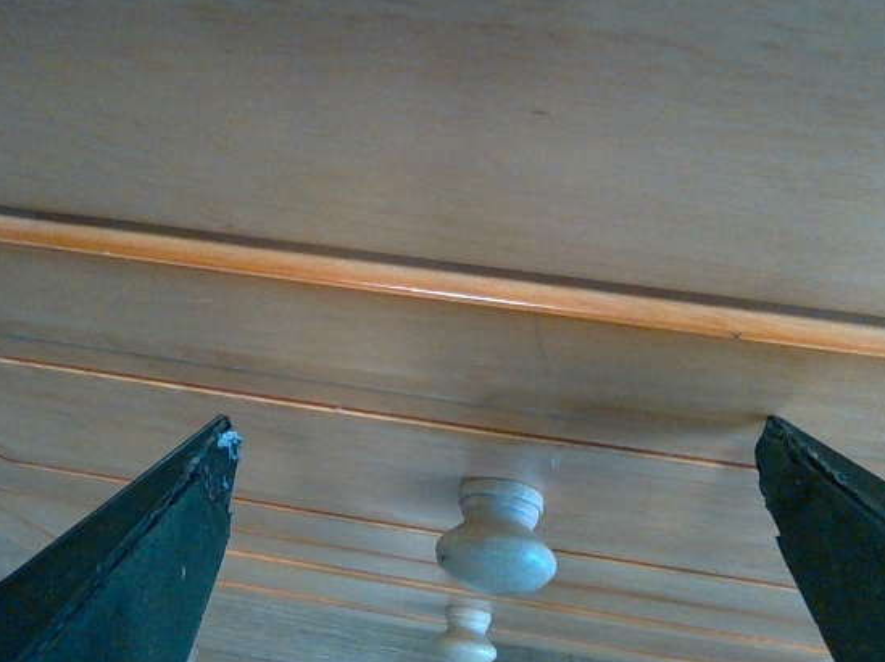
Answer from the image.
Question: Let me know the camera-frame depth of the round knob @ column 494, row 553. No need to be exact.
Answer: I'd say 12 cm.

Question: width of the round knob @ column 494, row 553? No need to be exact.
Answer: Around 2 cm across.

